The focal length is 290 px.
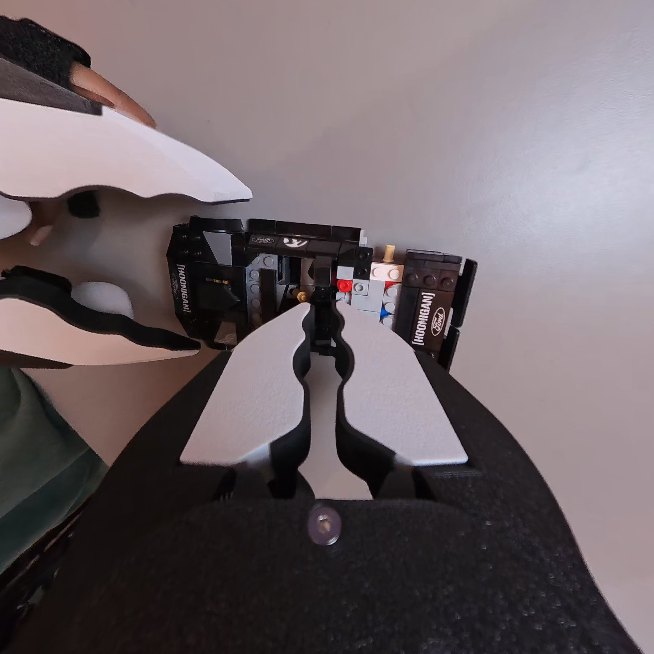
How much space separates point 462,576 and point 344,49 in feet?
0.60

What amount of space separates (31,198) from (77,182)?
0.049ft

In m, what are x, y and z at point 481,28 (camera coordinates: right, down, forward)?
(0.064, -0.123, 0.117)

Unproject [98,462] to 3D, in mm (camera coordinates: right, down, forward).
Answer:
(-274, 163, 345)

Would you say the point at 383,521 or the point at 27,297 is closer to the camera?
the point at 383,521

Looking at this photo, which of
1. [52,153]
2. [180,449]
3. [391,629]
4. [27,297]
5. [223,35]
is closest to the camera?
[391,629]

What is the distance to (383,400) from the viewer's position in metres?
0.08

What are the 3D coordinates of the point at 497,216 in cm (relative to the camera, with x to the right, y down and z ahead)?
(8.4, -5.4, 14.2)

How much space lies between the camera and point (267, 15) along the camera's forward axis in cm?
12.9

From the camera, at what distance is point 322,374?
0.20 meters

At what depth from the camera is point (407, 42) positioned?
0.12 meters

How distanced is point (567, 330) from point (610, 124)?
94 mm

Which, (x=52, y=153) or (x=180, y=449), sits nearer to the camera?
(x=180, y=449)

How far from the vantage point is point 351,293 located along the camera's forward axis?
0.15 metres

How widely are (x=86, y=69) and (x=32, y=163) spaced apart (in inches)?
1.94

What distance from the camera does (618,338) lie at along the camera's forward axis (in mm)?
152

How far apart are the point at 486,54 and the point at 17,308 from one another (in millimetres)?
216

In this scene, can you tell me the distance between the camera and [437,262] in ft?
0.44

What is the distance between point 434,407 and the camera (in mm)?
77

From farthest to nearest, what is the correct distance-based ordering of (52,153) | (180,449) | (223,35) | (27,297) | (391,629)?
(223,35), (27,297), (52,153), (180,449), (391,629)

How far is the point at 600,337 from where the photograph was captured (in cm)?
15.4

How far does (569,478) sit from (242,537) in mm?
235

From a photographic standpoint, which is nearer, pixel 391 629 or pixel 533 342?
pixel 391 629
